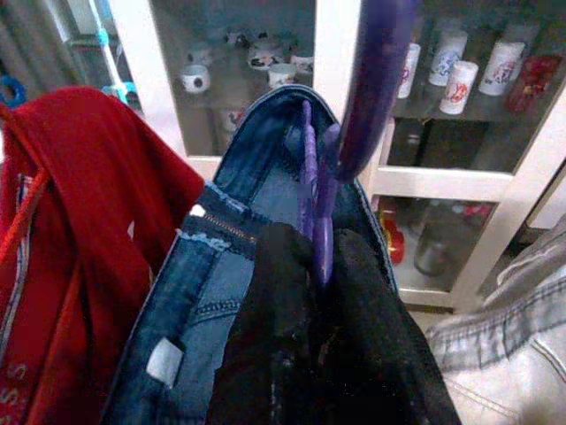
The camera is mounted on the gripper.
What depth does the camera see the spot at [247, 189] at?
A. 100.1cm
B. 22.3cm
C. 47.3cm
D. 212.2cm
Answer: B
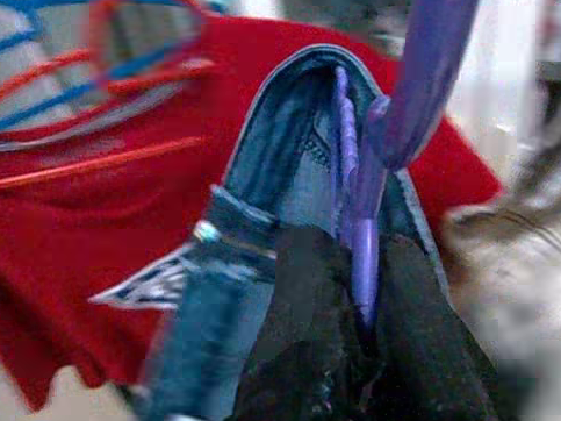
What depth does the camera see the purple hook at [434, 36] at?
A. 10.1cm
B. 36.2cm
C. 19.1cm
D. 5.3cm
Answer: D
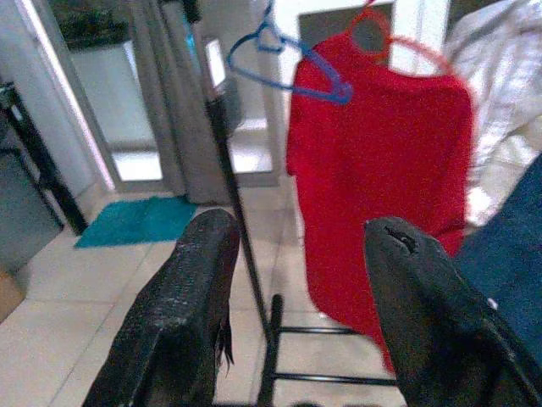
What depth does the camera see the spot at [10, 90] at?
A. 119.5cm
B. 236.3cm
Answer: A
